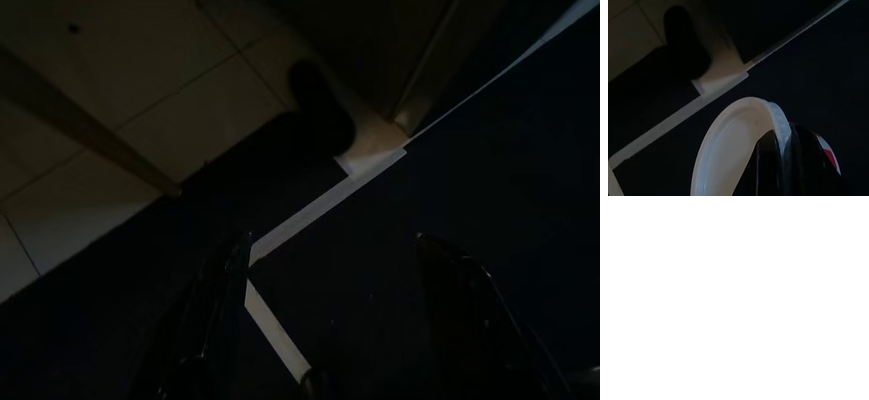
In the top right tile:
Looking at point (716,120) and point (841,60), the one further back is point (841,60).
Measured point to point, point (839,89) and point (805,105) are 89 millimeters apart.
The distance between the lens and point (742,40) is 627 millimeters.
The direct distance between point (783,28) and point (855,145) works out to 307 millimeters.
